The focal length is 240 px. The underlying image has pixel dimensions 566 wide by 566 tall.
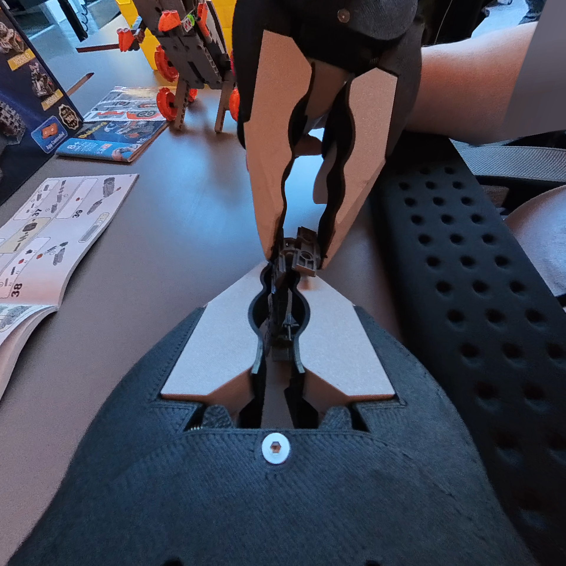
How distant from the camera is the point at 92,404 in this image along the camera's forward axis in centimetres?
15.9

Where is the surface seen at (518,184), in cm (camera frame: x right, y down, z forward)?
(37.1, -15.5, 37.3)

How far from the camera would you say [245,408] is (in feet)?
0.495

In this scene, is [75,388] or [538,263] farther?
[538,263]

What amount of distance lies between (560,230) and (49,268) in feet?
1.482

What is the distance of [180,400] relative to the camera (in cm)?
6.4

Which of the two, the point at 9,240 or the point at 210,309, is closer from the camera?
the point at 210,309

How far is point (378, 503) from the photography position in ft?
0.140

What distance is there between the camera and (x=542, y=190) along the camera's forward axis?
37.2cm

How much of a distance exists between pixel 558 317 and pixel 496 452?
3.70 inches

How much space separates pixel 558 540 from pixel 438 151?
0.281m

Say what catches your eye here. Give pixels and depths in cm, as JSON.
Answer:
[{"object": "open instruction booklet", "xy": [52, 245], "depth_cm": 23.5}, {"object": "product box", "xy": [24, 92], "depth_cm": 30.0}, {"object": "closed booklet", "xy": [119, 134], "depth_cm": 34.9}, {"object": "grey table", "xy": [183, 214], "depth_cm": 25.3}]

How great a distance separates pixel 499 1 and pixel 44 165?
4652 mm

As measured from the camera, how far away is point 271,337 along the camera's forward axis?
15.1cm

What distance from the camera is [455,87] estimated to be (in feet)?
0.690

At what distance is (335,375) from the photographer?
2.72 inches

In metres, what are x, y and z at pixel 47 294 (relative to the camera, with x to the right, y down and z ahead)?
(-0.204, 0.010, 0.205)

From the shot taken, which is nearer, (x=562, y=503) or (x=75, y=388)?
(x=562, y=503)
